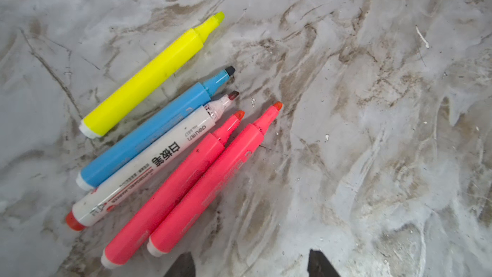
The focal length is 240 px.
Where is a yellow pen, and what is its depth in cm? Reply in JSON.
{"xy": [135, 90], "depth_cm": 16.1}
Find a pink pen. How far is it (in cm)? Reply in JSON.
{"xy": [119, 251], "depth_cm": 14.3}
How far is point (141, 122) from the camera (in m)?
0.170
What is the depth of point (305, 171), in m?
0.169
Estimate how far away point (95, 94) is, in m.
0.172
